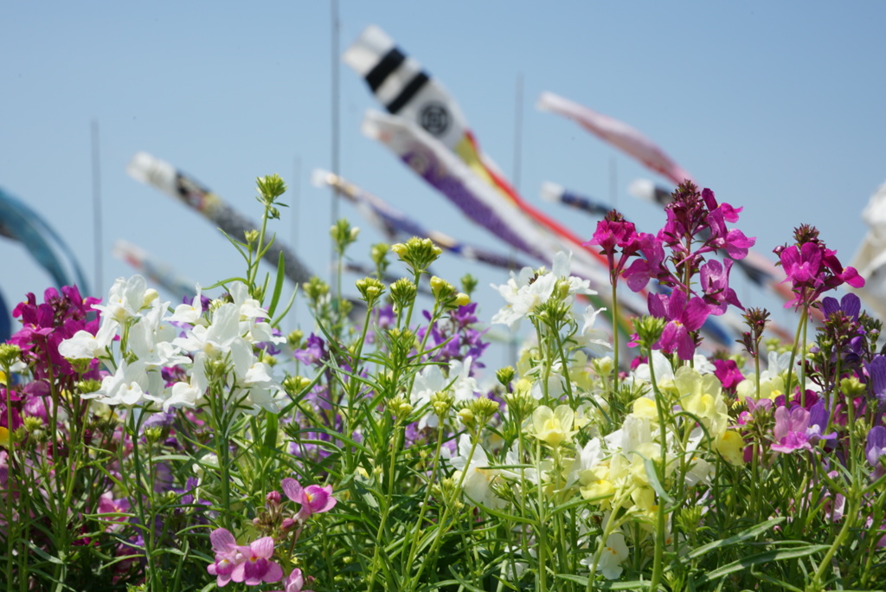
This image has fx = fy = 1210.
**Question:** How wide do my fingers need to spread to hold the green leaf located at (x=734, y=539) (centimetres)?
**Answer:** ~0.4 centimetres.

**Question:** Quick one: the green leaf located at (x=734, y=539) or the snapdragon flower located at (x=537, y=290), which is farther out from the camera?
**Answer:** The snapdragon flower.

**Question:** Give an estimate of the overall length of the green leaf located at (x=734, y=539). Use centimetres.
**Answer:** ~5.6 centimetres.

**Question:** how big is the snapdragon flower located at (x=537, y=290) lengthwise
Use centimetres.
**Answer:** ~6.4 centimetres.

